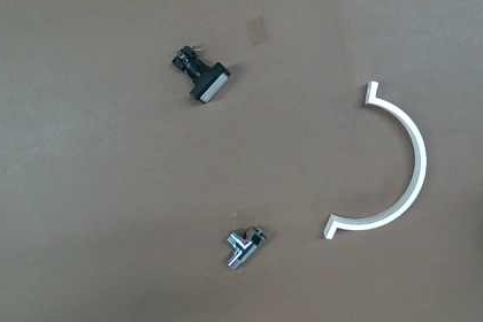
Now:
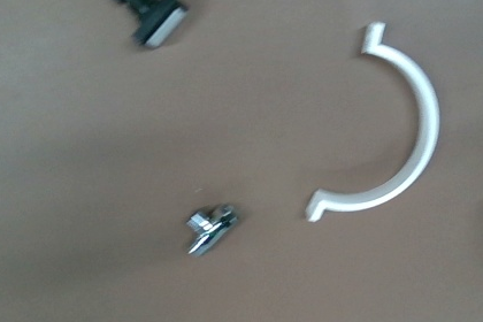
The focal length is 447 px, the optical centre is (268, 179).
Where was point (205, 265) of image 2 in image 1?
[239, 278]
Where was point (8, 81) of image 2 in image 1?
[95, 128]
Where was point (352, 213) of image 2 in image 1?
[360, 232]
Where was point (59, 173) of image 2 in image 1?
[127, 199]
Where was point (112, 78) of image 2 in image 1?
[171, 126]
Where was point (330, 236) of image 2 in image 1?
[342, 253]
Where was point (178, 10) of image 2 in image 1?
[223, 75]
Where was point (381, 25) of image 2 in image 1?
[376, 83]
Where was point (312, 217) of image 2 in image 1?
[327, 237]
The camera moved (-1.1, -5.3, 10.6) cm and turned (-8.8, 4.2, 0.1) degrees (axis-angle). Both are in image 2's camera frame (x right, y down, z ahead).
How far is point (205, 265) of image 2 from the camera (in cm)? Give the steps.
In image 1: (239, 278)
Lens distortion: small
Without the rotation = (239, 278) rotated by (8.8, -4.2, -0.1) degrees = (207, 208)
Shift in y = 208 - 265 = -57 px
Pixels from centre = 208 - 179 = 29 px
Depth = (focal length * move down - pixels from centre * move ahead) / shift = (447 * (-5.3) - 29 * 10.6) / (-57) = (-2369.1 - 307.4) / (-57) = -2676.5 / (-57) = 47.0 cm
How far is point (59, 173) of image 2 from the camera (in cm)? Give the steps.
In image 1: (127, 199)
Lens distortion: small
Without the rotation = (127, 199) rotated by (8.8, -4.2, -0.1) degrees = (89, 130)
Shift in y = 130 - 173 = -43 px
Pixels from centre = 130 - 179 = -49 px
Depth = (focal length * move down - pixels from centre * move ahead) / shift = (447 * (-5.3) - (-49) * 10.6) / (-43) = (-2369.1 - (-519.4)) / (-43) = -1849.7 / (-43) = 43.0 cm
